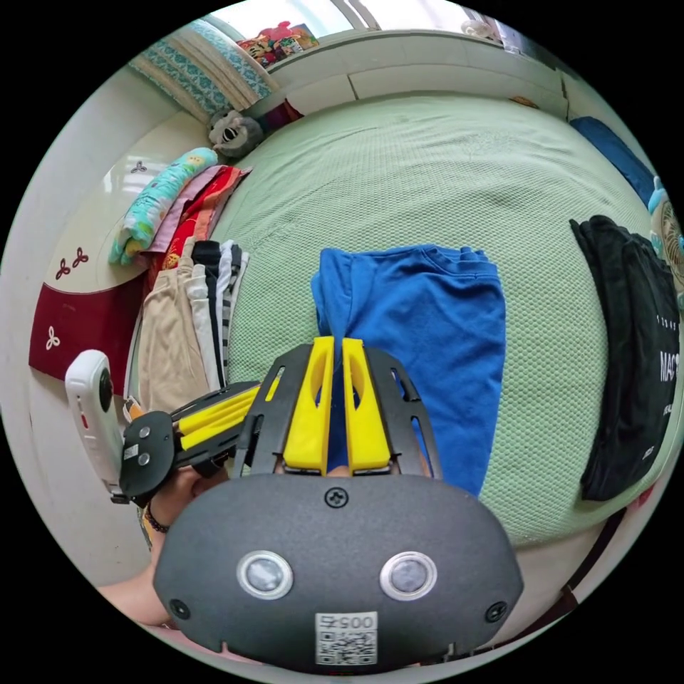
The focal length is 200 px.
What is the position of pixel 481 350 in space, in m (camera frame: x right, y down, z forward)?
(0.131, 0.003, 0.167)

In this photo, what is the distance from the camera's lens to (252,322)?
291mm

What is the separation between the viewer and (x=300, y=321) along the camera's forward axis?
0.857 feet

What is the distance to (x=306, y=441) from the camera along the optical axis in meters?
0.07

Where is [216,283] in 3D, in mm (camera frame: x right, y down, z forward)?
(-212, -106, 280)

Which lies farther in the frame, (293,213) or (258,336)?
(293,213)

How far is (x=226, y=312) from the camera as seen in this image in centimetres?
29.2

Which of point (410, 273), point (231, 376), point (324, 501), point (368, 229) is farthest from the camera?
point (231, 376)

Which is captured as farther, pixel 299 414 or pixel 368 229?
pixel 368 229

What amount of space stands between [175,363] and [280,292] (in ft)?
0.70

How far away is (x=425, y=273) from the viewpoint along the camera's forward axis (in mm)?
201

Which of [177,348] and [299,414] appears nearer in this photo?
[299,414]

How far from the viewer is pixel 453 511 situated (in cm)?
3.9

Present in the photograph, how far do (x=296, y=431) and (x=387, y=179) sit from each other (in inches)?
15.30

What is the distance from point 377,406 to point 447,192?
324mm

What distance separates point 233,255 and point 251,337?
0.16 metres

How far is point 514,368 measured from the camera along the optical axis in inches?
6.24

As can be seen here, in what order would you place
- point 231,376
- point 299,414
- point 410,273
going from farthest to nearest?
1. point 231,376
2. point 410,273
3. point 299,414

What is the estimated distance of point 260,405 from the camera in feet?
0.25

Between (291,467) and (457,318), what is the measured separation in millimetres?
194

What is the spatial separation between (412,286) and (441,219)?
0.12 metres

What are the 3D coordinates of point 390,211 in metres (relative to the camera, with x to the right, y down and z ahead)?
(0.065, -0.199, 0.249)

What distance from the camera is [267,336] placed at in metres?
0.27
